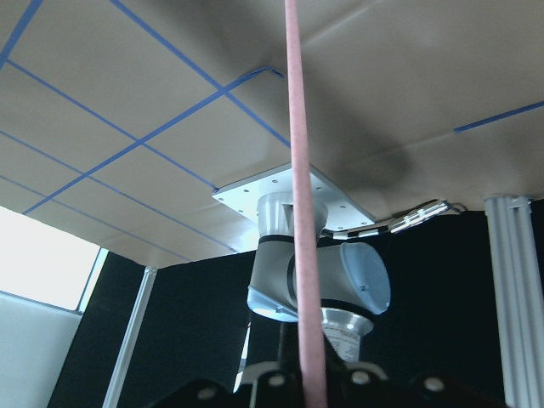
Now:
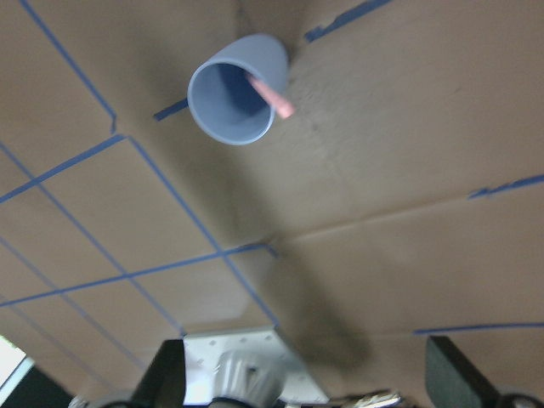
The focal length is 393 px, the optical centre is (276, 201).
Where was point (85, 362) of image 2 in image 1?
[142, 236]
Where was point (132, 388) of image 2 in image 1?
[191, 250]
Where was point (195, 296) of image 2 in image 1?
[214, 147]
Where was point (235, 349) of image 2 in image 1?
[270, 192]
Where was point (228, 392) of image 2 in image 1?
[272, 232]
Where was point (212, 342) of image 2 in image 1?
[246, 190]
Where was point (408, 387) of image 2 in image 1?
[456, 193]
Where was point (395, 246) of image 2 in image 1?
[422, 23]
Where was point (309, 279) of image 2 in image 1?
[327, 96]
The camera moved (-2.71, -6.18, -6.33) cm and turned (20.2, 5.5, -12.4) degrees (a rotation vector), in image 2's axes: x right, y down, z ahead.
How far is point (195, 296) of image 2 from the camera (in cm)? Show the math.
Match in image 1: (214, 147)
Lens distortion: small
Corrected for the turn = (214, 147) rotated by (-20.2, -5.5, 12.4) degrees = (172, 270)
Shift in y = 270 - 296 = -26 px
Pixels from centre = 270 - 201 = 69 px
Depth = (focal length * move down - pixels from centre * move ahead) / shift = (393 * (-6.18) - 69 * (-6.33)) / (-26) = (-2428.74 - (-436.77)) / (-26) = -1991.97 / (-26) = 76.6 cm
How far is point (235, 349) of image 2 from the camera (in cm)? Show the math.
Match in image 1: (270, 192)
Lens distortion: small
Corrected for the turn = (270, 192) rotated by (-20.2, -5.5, 12.4) degrees = (217, 329)
Shift in y = 329 - 349 = -20 px
Pixels from centre = 329 - 201 = 128 px
Depth = (focal length * move down - pixels from centre * move ahead) / shift = (393 * (-6.18) - 128 * (-6.33)) / (-20) = (-2428.74 - (-810.24)) / (-20) = -1618.5 / (-20) = 80.9 cm
